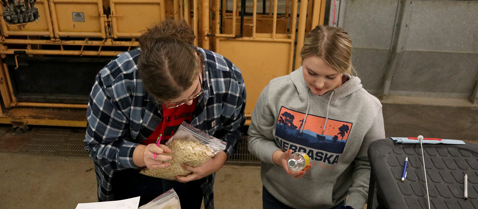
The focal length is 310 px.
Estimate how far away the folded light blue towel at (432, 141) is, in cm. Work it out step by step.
Edges: (392, 140), (463, 141)
Physical size across the line of sight ≈ 22.2 cm
Size in pixels = √((463 − 392)² + (141 − 140)²) = 71 px
Distance from the camera = focal length × physical size / size in pixels = 310 × 22.2 / 71 = 96.9 cm
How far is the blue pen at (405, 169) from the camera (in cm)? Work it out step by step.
Edges: (407, 157), (403, 181)
Physical size across the line of sight ≈ 6.8 cm
Size in pixels = √((407 − 403)² + (181 − 157)²) = 24 px
Distance from the camera = focal length × physical size / size in pixels = 310 × 6.8 / 24 = 87.8 cm
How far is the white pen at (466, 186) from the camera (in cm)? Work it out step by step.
Edges: (466, 173), (466, 199)
Physical size across the line of sight ≈ 6.8 cm
Size in pixels = 199 − 173 = 26 px
Distance from the camera = focal length × physical size / size in pixels = 310 × 6.8 / 26 = 81.1 cm
